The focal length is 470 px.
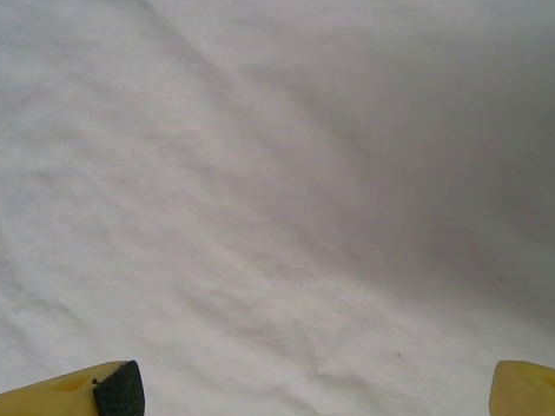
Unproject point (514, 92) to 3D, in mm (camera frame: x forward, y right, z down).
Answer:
(148, 79, -38)

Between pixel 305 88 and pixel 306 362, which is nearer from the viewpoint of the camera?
pixel 306 362

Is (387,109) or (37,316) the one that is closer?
(387,109)

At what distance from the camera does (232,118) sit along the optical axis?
0.206 m

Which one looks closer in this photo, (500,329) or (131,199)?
(500,329)

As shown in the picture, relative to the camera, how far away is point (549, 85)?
143 mm

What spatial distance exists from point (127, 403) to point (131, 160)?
0.526 feet

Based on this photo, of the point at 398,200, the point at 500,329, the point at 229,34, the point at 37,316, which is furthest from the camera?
the point at 37,316

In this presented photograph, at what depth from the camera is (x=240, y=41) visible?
0.694 ft

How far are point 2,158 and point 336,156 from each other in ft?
0.715

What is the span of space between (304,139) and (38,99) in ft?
0.601

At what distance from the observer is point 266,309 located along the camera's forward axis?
7.08 inches

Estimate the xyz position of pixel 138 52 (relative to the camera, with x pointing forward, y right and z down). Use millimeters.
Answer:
(245, -71, -80)

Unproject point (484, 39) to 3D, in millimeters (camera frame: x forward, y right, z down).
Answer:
(156, 72, -59)

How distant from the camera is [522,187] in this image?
0.142m

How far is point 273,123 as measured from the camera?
0.638 feet

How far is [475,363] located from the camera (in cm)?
14.0

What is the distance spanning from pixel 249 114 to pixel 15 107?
174 millimetres

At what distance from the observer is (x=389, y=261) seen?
6.27 inches

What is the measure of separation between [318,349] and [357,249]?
0.039 m

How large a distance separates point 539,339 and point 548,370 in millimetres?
60

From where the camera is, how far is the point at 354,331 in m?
0.161

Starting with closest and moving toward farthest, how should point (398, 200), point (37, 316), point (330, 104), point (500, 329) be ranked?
point (500, 329), point (398, 200), point (330, 104), point (37, 316)
